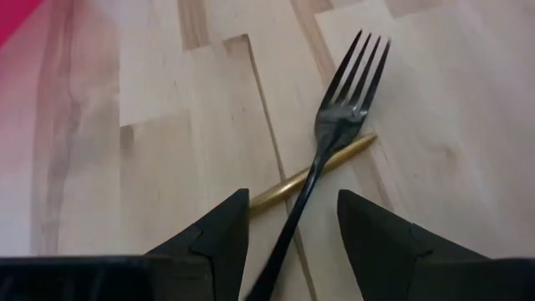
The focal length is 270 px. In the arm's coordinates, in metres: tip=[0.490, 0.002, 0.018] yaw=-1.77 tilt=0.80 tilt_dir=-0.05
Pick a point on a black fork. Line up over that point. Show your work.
Black fork: pixel (334, 138)
Where the gripper would land: (297, 209)
Offset right in the image ≈ 0.020 m
Offset up in the image ≈ 0.034 m
Image right, in the arm's axes = (cos(yaw), sin(yaw)) = (cos(-1.77), sin(-1.77)) = (-0.198, -0.980)
Image up, in the arm's axes = (-sin(yaw), cos(yaw)) = (0.980, -0.198)
Move = offset right · image right + offset up · image up = 0.020 · (-0.198, -0.980) + 0.034 · (0.980, -0.198) = (0.029, -0.026) m
Target = tip + move = (0.490, 0.002) + (0.029, -0.026) = (0.519, -0.024) m
Length of the move = √(0.029² + (-0.026)²) = 0.039 m
Lined up before the move (within 0.02 m)? 0.039 ≥ 0.02, so no
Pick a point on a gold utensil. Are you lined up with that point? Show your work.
Gold utensil: pixel (348, 152)
Where the gripper would land: (297, 209)
Offset right in the image ≈ 0.025 m
Offset up in the image ≈ 0.027 m
Image right, in the arm's axes = (cos(yaw), sin(yaw)) = (cos(-1.77), sin(-1.77)) = (-0.198, -0.980)
Image up, in the arm's axes = (-sin(yaw), cos(yaw)) = (0.980, -0.198)
Move = offset right · image right + offset up · image up = 0.025 · (-0.198, -0.980) + 0.027 · (0.980, -0.198) = (0.022, -0.030) m
Target = tip + move = (0.490, 0.002) + (0.022, -0.030) = (0.512, -0.028) m
Length of the move = √(0.022² + (-0.030)²) = 0.037 m
Lined up (within 0.02 m)? 0.037 ≥ 0.02, so no
